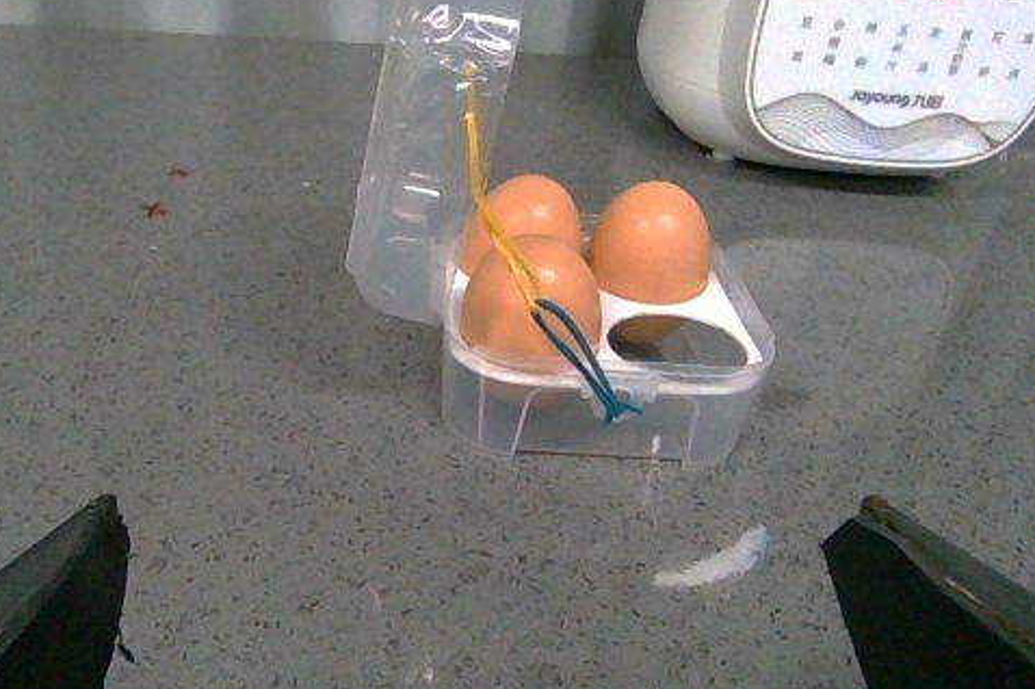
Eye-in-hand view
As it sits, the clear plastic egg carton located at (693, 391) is 37 millimeters tall.
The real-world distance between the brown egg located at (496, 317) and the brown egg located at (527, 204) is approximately 56 millimeters.
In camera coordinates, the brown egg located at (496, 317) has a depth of 246 millimeters.
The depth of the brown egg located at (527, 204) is 284 millimeters.
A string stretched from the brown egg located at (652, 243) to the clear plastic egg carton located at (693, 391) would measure 60 millimeters.
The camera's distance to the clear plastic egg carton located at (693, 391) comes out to 245 millimeters.
